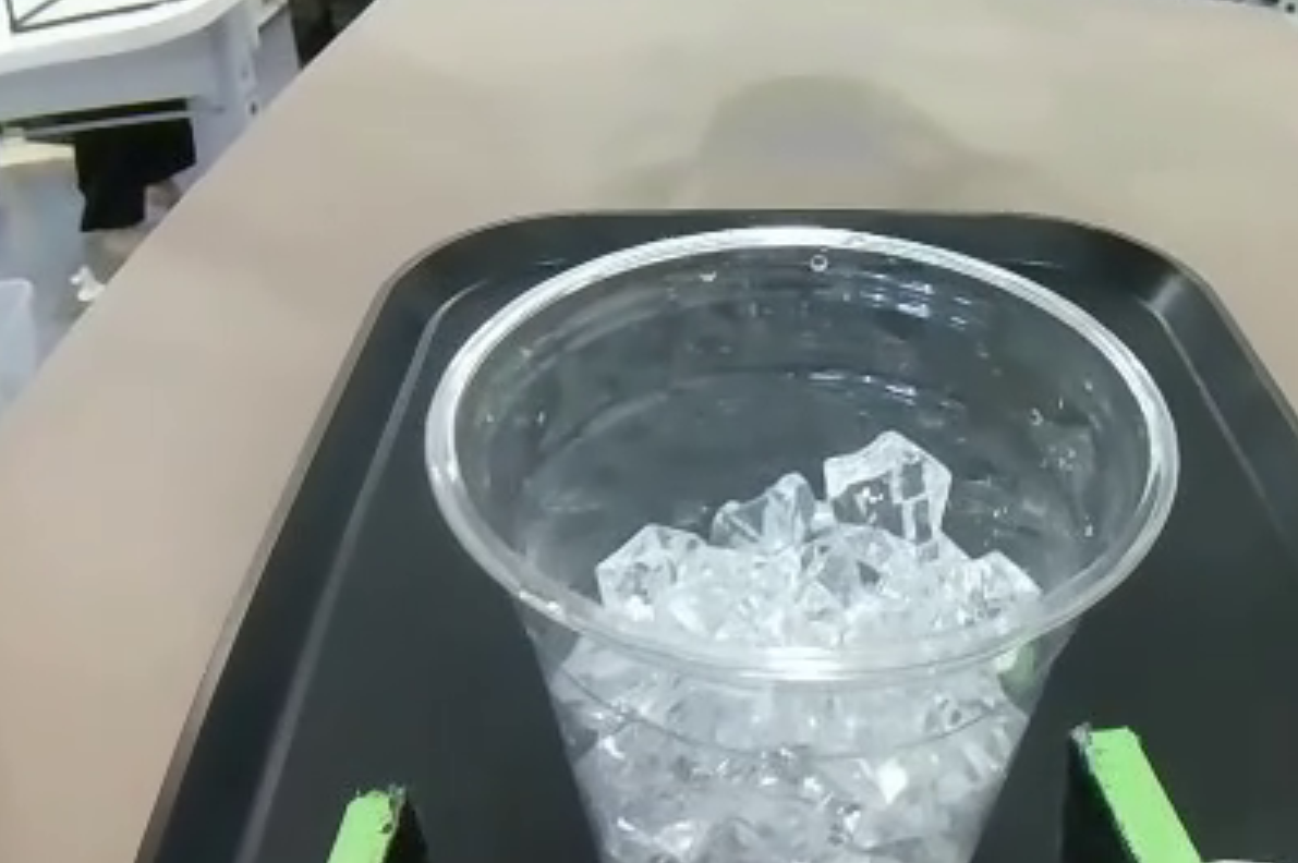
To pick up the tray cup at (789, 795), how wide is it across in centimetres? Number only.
8.6
